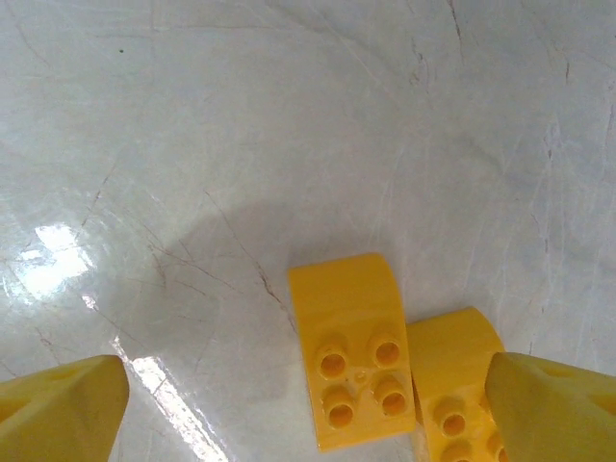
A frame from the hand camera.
Q: To shift a digital zoom from framing the yellow brick near (452, 346) to framing the yellow-orange plastic brick near (349, 312), which horizontal direction must the view pan in the image, left or right?
A: left
Q: Which way would a fan aimed from the yellow-orange plastic brick near (349, 312) at the yellow brick near (452, 346) push the air, left or right as seen by the camera?
A: right
